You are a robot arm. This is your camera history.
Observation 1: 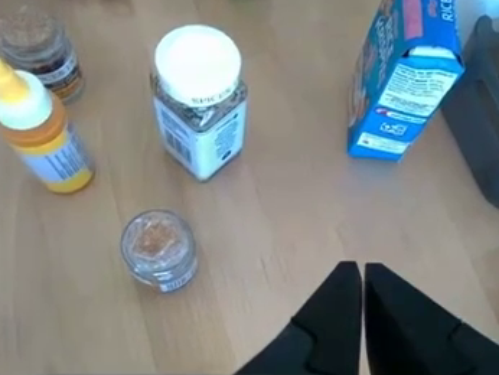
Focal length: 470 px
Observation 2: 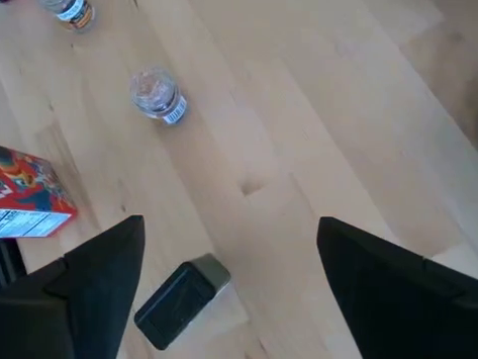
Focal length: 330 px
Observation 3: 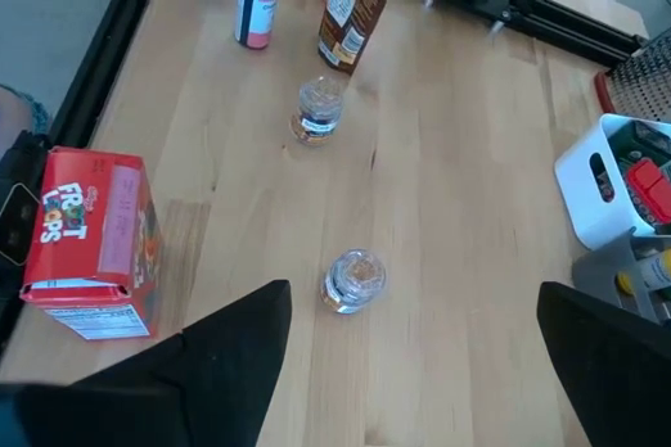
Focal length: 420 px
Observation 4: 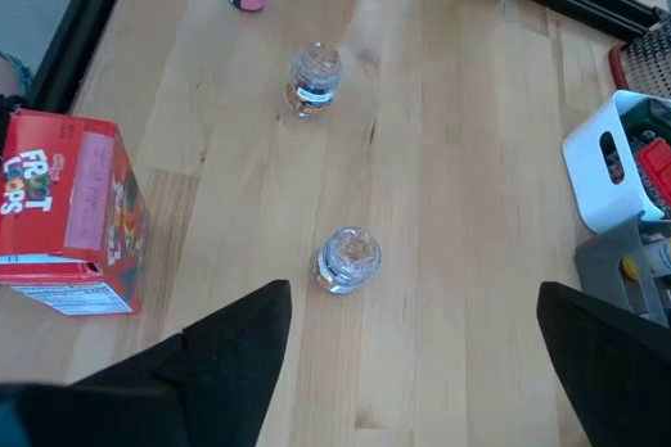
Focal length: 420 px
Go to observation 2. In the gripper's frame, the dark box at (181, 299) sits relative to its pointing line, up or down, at 9.9 cm down.
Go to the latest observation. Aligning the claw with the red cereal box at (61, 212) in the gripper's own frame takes 14.2 cm to the left and 0.2 cm up.
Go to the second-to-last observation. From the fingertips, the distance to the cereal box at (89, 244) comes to 15.8 cm.
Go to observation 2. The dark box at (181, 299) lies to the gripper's left.
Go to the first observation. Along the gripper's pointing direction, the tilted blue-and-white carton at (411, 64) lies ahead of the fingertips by 17.7 cm.
